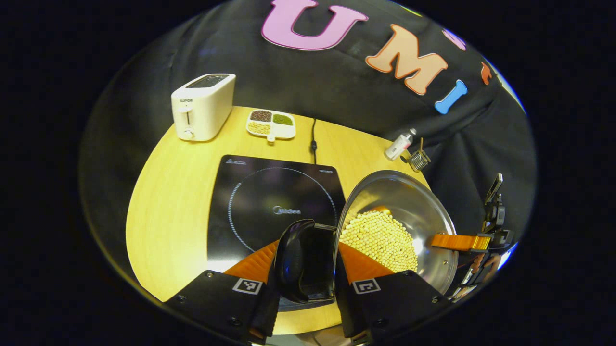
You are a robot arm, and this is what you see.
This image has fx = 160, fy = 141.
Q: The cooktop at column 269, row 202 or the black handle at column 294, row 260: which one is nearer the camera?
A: The nearer one is the black handle.
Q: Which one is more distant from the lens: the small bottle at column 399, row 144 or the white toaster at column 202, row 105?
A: Looks like the small bottle.
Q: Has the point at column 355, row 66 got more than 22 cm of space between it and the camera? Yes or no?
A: yes
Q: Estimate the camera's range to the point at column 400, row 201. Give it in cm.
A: 21.3 cm.
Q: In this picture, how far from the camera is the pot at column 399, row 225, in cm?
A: Looks like 21.6 cm.
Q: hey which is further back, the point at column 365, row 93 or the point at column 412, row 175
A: It's the point at column 412, row 175.
